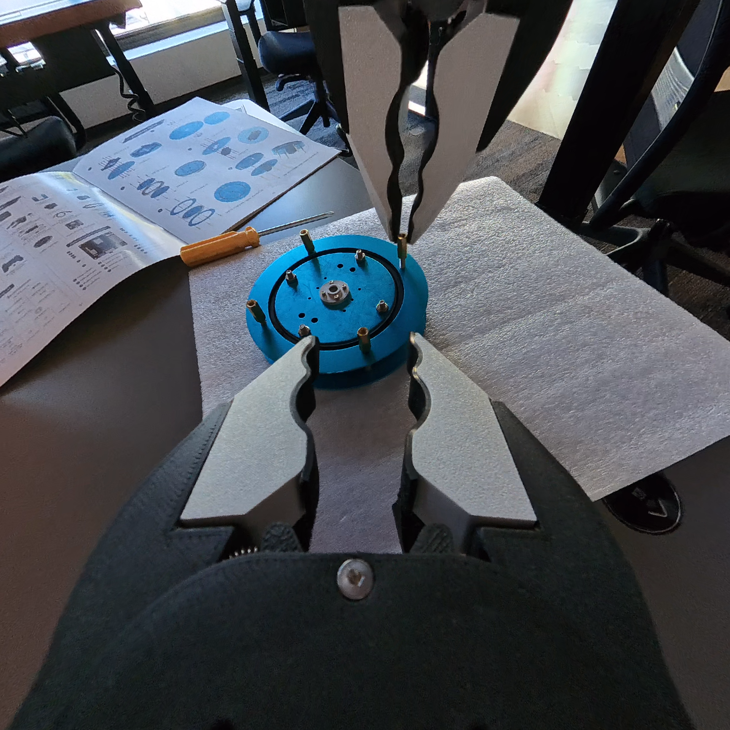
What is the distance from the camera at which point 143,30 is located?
2.25 metres

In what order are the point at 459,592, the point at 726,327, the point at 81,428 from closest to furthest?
the point at 459,592, the point at 81,428, the point at 726,327

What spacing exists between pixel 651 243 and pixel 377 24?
1133 millimetres

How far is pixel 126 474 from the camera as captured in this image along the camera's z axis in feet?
0.59

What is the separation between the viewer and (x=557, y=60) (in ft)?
7.18

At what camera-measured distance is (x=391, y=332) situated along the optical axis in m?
0.18

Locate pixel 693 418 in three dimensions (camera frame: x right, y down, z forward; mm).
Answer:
(172, 28, 161)

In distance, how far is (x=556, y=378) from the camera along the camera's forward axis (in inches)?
7.10

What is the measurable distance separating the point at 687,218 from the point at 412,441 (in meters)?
0.97

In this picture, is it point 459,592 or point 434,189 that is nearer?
point 459,592

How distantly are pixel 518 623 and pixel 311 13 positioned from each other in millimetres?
189

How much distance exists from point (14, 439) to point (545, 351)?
349 millimetres

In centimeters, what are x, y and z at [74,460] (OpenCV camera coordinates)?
(-18.0, 5.9, 19.0)

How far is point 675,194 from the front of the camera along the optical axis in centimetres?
65.0

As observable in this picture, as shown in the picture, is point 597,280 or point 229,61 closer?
point 597,280

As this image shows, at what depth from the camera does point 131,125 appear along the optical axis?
91.72 inches

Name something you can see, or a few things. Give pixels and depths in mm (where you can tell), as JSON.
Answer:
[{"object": "black ring", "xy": [271, 304]}, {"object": "silver hub", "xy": [331, 294], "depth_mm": 197}, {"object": "yellow-handled screwdriver", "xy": [219, 249], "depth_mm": 274}, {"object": "brass standoff", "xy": [402, 249], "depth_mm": 195}, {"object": "bench", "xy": [99, 434], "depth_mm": 197}, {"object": "white foam sheet", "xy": [533, 316], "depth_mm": 206}]

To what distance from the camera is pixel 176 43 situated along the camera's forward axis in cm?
218.8
